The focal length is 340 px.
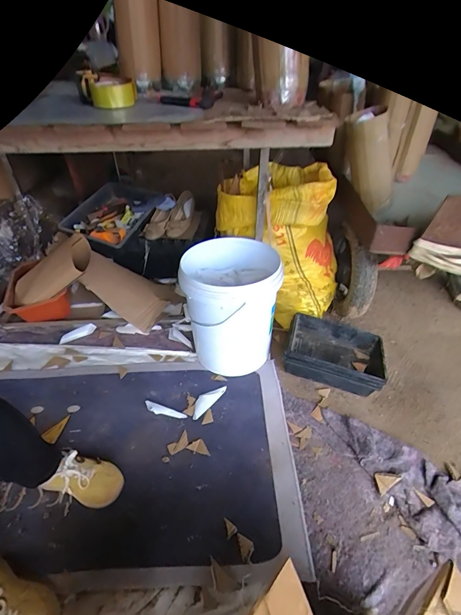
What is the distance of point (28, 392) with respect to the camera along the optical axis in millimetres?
1076

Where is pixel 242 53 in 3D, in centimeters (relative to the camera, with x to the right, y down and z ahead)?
(3.3, -67.6, 90.1)

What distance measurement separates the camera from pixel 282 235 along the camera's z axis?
108.5cm

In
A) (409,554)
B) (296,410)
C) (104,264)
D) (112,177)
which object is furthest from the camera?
(112,177)

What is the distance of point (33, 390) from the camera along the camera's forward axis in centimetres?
107.9

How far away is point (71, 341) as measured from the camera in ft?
3.954

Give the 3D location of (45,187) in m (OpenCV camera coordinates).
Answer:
(-0.899, -0.582, 1.637)

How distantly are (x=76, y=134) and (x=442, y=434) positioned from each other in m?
1.161

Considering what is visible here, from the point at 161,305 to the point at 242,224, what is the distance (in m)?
0.416

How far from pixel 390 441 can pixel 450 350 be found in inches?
17.10

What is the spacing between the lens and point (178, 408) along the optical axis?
1.021 m

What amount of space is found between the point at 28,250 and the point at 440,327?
1626 millimetres

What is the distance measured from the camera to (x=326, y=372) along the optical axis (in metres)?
1.054

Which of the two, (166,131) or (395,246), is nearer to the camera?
(166,131)

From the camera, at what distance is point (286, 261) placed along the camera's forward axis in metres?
1.158

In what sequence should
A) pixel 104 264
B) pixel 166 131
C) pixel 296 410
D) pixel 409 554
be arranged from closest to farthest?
pixel 166 131, pixel 409 554, pixel 296 410, pixel 104 264

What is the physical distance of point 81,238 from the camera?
118.1 cm

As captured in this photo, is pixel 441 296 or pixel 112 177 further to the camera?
pixel 112 177

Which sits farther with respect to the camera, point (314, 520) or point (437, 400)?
point (437, 400)

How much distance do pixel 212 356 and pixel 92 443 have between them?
16.39 inches

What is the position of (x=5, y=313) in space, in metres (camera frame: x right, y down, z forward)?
(-0.789, 0.021, 1.182)

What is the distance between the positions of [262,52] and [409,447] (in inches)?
39.81

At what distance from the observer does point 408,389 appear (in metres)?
1.079
